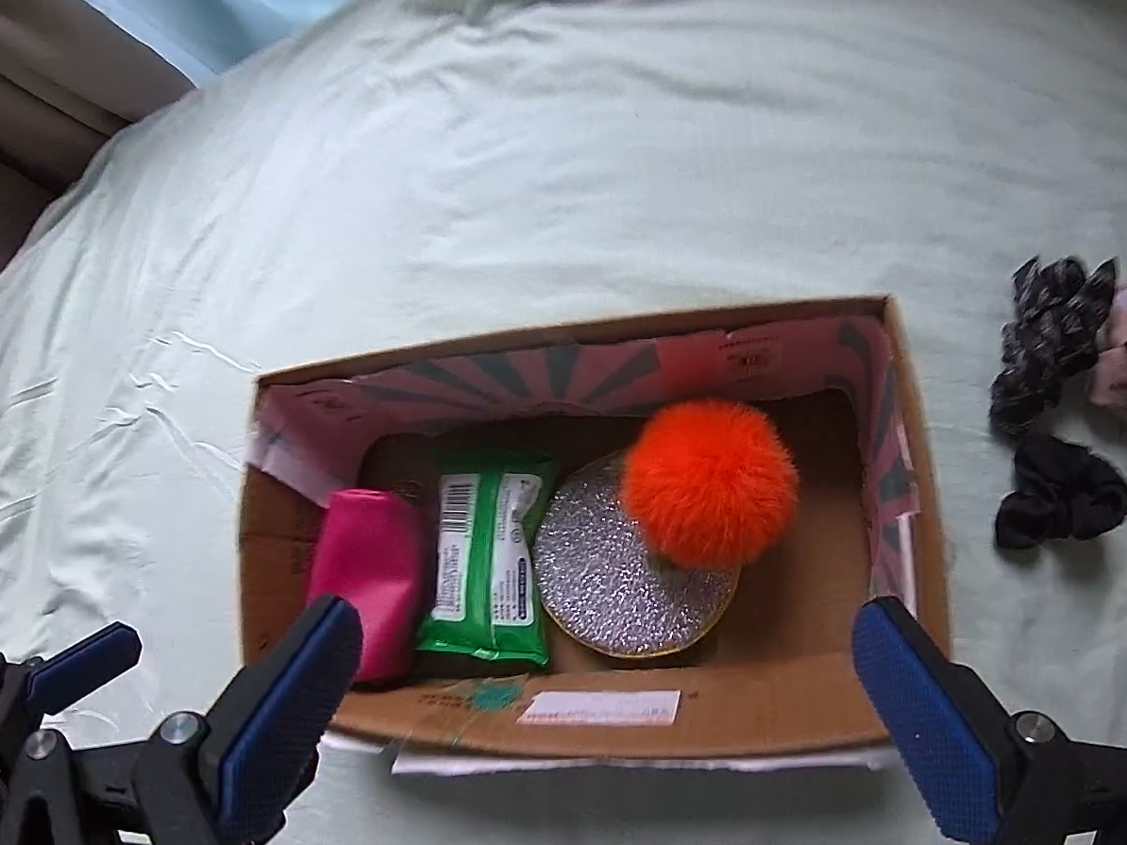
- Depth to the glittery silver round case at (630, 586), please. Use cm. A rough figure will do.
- approx. 27 cm
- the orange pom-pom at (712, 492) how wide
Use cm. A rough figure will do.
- approx. 7 cm
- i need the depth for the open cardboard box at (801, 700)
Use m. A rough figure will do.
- approx. 0.20 m
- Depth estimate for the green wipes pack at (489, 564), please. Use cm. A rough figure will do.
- approx. 27 cm
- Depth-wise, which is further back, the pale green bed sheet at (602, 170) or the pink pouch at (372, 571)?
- the pale green bed sheet
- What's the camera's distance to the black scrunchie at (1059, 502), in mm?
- approx. 211 mm
